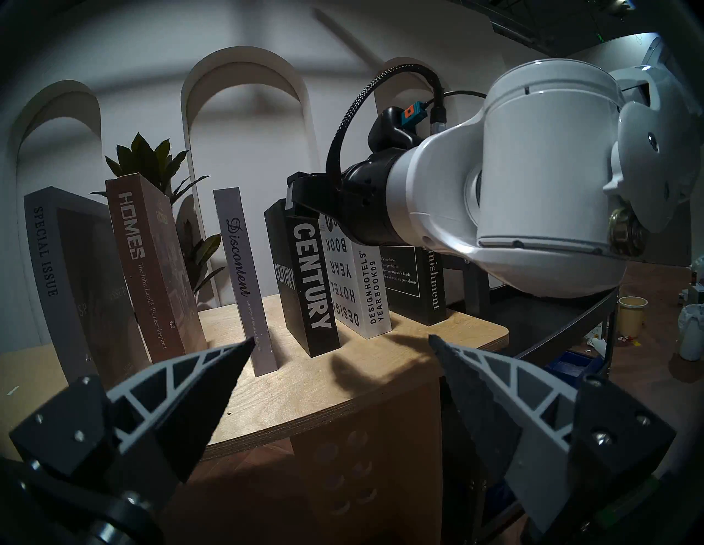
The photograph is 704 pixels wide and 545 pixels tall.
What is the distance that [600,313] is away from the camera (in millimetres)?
612

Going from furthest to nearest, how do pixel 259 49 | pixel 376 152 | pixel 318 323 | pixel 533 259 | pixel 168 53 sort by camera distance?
pixel 259 49 → pixel 168 53 → pixel 318 323 → pixel 376 152 → pixel 533 259

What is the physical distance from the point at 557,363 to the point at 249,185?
6.159 ft

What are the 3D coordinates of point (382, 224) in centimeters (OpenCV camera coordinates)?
(2.9, -3.5, 20.2)

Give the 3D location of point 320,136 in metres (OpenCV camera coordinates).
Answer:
(-0.155, -0.883, 1.708)

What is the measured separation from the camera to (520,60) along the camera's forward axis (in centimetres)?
268.8

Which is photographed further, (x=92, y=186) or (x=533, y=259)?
(x=92, y=186)

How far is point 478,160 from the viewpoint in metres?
0.155

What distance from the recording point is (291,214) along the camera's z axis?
245mm

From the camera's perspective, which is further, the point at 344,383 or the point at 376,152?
the point at 344,383

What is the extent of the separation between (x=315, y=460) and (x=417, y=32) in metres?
2.856

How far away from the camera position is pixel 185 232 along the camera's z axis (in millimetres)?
1432

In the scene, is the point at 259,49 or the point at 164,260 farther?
the point at 259,49

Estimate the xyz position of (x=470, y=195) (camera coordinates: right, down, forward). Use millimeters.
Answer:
(77, -46, 157)

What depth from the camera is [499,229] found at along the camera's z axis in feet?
0.381

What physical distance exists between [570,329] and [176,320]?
766mm

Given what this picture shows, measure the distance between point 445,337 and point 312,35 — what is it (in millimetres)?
2163

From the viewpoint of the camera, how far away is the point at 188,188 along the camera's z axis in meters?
1.314

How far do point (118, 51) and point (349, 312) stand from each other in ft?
7.003

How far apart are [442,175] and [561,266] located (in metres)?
0.086

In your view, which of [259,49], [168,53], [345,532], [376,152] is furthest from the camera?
[259,49]

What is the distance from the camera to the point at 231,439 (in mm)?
229

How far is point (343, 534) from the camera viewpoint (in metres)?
0.637
